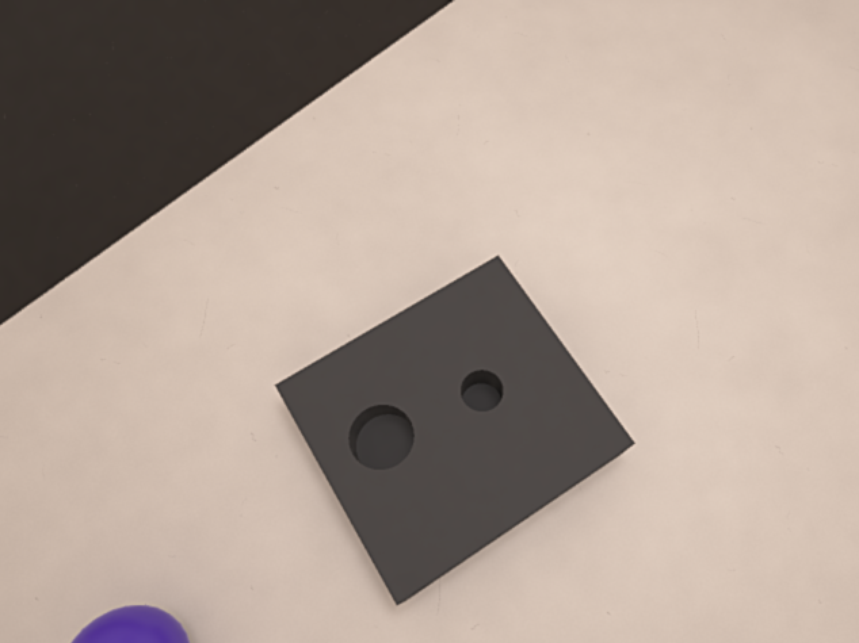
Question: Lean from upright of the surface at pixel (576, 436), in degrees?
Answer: around 90 deg

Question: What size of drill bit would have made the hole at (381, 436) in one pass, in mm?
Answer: around 26 millimetres

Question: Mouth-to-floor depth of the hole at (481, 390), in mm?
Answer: around 21 millimetres

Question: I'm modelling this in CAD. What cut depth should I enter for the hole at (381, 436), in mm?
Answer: around 18 millimetres

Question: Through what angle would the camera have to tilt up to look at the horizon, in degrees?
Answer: around 69 deg

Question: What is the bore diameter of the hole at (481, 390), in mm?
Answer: around 17 millimetres

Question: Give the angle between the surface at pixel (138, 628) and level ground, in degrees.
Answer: around 51 deg

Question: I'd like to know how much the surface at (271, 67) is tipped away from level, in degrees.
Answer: around 90 deg

